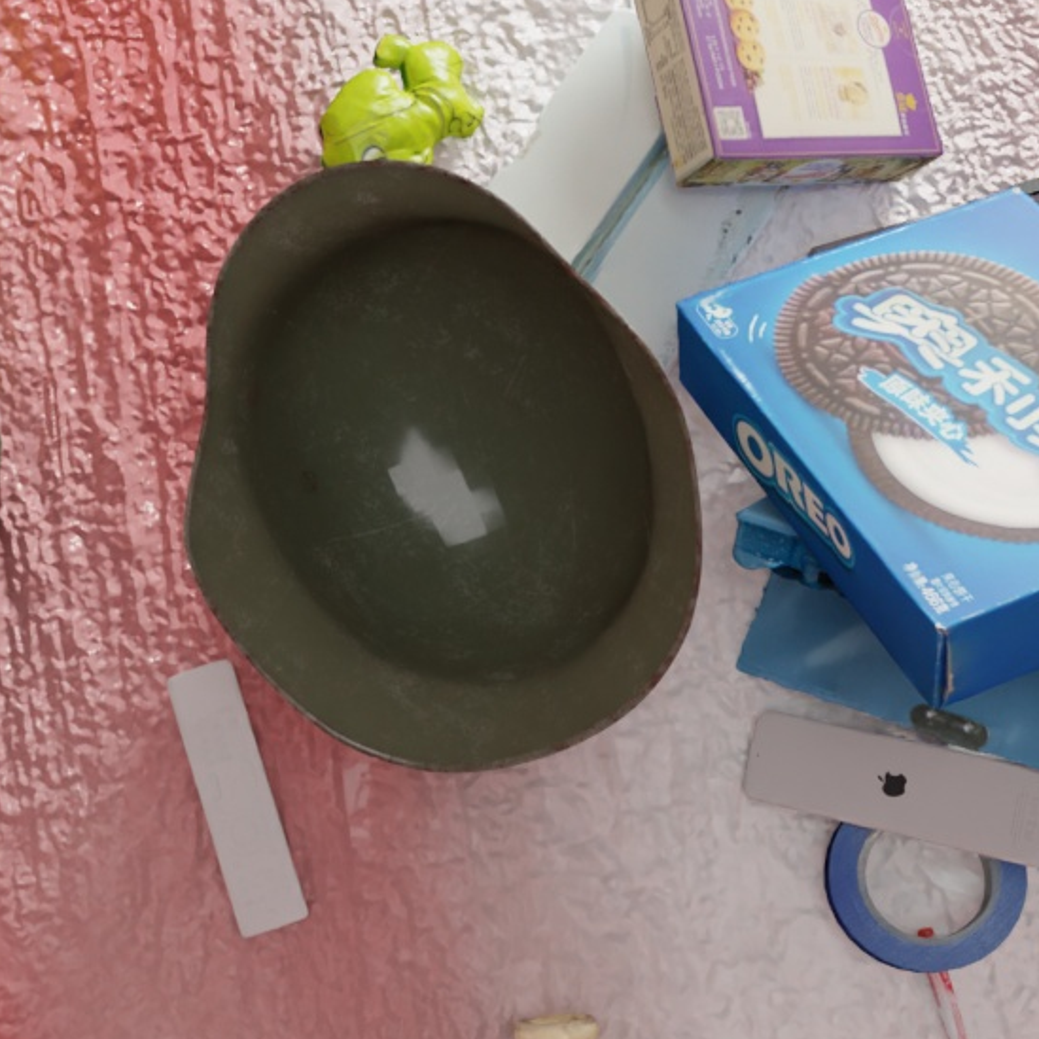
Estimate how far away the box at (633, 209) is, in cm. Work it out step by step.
Edge pixels: (552, 94), (730, 273)
True span: about 13.1 cm
Span in pixels = sqrt((730 - 552)^2 + (273 - 94)^2) = 252 px
Focal length: about 1740 px
Distance = focal length * true span / span in pixels = 1740 * 13.1 / 252 = 90.5 cm
